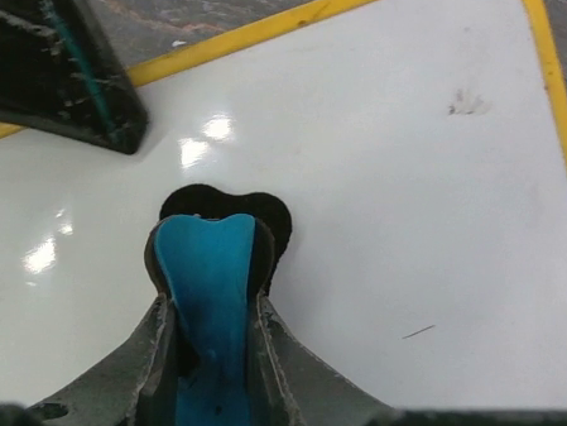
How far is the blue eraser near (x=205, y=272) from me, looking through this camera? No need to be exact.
0.13 m.
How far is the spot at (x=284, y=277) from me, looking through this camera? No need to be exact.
0.17 m.
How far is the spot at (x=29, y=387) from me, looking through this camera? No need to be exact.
0.14 m.
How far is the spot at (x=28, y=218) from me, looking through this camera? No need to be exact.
0.14 m.
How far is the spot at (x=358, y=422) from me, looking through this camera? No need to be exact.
0.07 m.
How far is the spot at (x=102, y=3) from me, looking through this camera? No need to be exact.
0.47 m.
